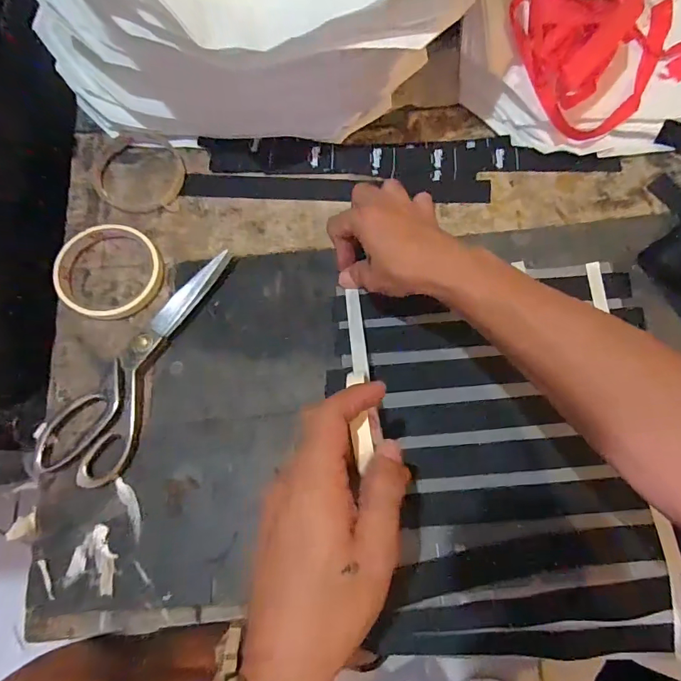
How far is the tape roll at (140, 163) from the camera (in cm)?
43.6
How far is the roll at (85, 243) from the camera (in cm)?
40.3
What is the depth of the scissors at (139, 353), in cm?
38.9
